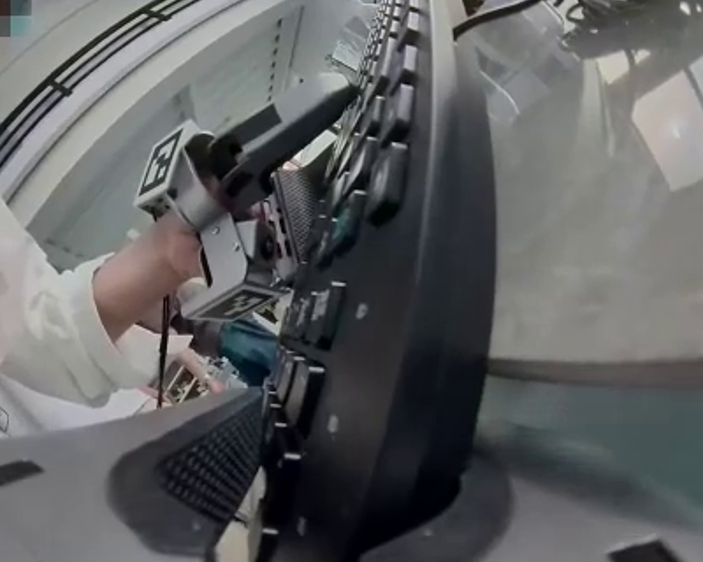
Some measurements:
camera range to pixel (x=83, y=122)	1.14 m
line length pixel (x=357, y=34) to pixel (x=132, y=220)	3.46 m
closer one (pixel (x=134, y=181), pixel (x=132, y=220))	pixel (x=134, y=181)
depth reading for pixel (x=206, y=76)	2.16 m
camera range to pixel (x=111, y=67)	1.17 m
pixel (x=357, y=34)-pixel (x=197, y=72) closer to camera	pixel (x=197, y=72)
